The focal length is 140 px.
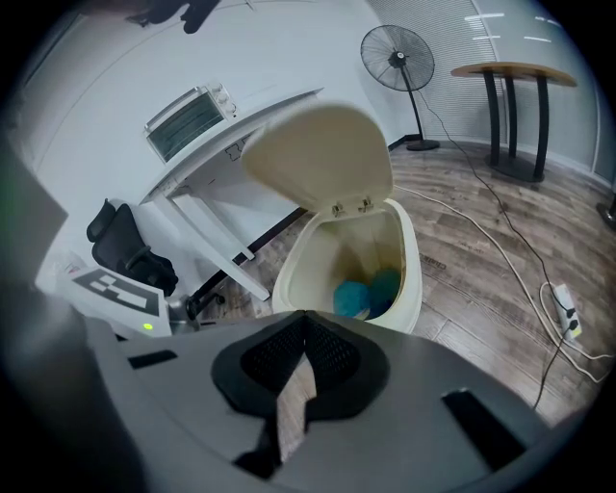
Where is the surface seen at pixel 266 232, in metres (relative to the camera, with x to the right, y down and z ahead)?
(-0.355, -0.085, 1.235)

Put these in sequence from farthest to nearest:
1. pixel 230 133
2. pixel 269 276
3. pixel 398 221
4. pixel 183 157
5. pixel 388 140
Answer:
pixel 388 140, pixel 269 276, pixel 230 133, pixel 183 157, pixel 398 221

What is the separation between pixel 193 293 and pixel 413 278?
1.582m

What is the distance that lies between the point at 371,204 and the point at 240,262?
3.977ft

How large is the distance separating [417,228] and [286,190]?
0.686 meters

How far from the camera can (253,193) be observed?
106.1 cm

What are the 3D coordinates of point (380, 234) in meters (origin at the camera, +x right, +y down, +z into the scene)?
(0.180, -0.019, 0.333)

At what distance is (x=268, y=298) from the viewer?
801 mm

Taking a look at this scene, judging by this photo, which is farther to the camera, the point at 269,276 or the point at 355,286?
the point at 269,276

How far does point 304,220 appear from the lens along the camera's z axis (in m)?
1.222

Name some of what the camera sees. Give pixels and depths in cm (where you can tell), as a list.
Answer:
- fan (397, 57)
- teal wads (366, 294): 39.2 cm

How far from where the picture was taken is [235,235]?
1124 millimetres

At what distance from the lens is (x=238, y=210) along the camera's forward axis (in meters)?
1.058

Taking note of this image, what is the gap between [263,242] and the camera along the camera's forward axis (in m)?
1.254

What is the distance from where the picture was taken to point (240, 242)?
3.670 feet

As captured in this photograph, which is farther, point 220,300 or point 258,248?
point 258,248

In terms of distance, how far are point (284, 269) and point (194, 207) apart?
1.038m

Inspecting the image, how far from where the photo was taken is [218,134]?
395mm
